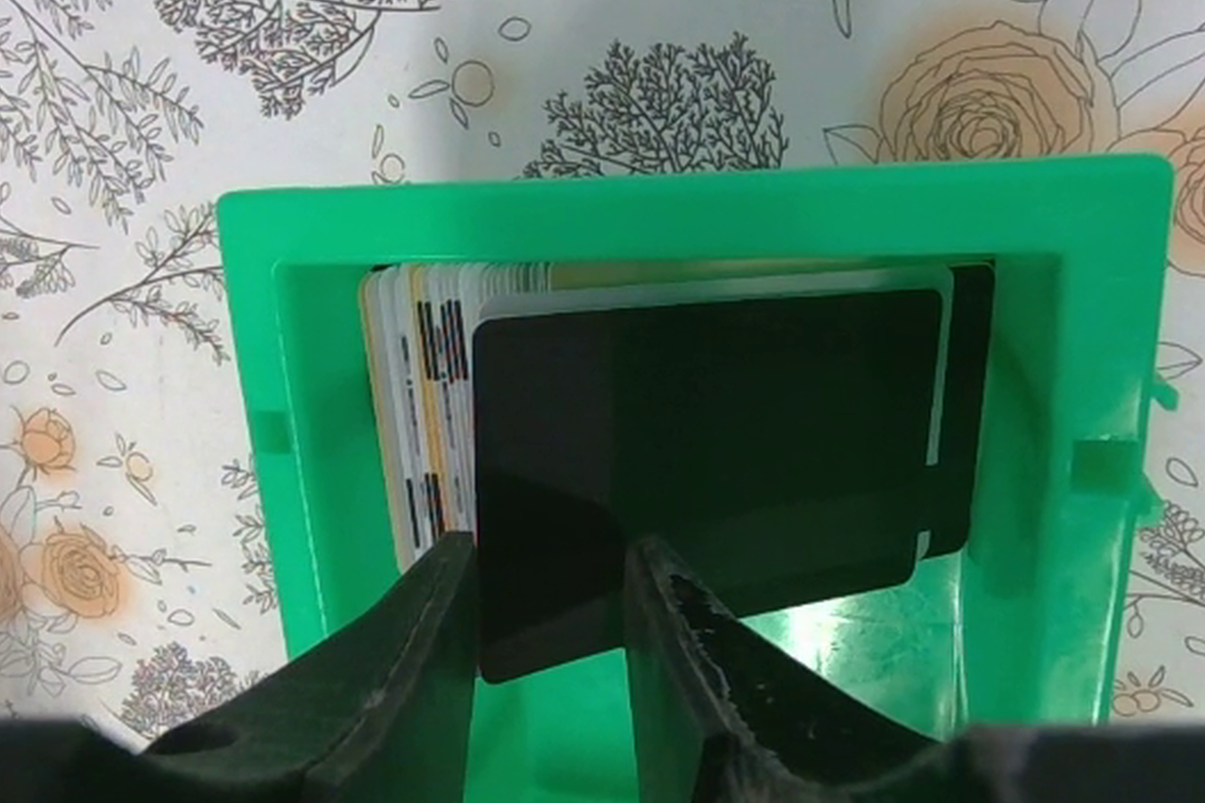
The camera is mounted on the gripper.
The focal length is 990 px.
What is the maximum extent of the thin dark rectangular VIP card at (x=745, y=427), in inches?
Roughly 3.2 in at its longest.
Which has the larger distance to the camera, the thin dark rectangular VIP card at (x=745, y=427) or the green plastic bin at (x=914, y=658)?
The green plastic bin is farther.
